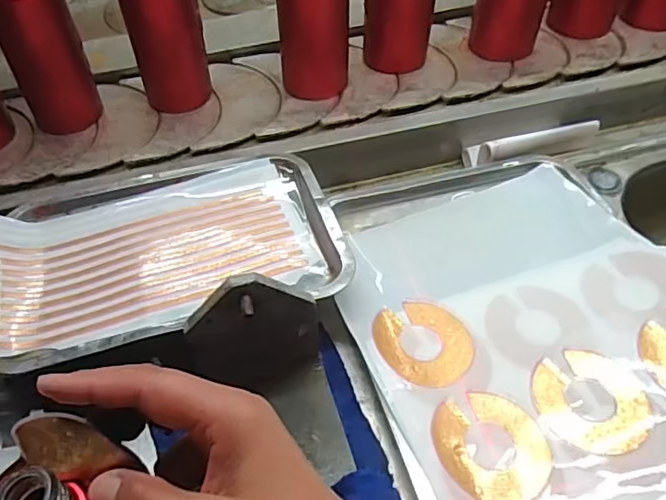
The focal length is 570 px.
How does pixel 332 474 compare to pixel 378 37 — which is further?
pixel 378 37

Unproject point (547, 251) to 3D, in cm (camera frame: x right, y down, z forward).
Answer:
(20.3, 0.1, 56.8)

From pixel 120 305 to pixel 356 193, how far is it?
270mm

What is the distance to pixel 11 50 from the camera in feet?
1.924

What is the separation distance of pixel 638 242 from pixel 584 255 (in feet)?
0.149

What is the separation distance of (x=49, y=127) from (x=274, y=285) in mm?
434

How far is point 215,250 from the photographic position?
507 mm

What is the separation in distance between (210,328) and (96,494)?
0.161 m

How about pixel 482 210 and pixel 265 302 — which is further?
pixel 482 210

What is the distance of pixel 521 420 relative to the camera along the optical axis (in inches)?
17.89

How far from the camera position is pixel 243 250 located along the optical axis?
0.504m

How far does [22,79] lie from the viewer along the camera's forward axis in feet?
2.016

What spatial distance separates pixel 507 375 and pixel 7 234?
0.454 meters

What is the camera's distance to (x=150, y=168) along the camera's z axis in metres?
0.595

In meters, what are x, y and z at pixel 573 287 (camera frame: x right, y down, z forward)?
(0.214, 0.033, 0.536)

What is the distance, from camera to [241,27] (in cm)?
81.2

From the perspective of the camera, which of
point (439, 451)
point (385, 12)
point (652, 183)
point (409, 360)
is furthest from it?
point (652, 183)

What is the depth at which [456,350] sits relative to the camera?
493 millimetres

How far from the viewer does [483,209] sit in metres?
0.611

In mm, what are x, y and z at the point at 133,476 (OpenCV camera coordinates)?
(-82, 93, 233)

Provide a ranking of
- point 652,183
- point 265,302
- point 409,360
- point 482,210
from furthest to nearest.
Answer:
point 652,183 > point 482,210 > point 409,360 > point 265,302

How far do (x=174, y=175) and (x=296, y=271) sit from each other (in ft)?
0.585

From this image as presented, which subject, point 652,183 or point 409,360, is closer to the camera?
point 409,360
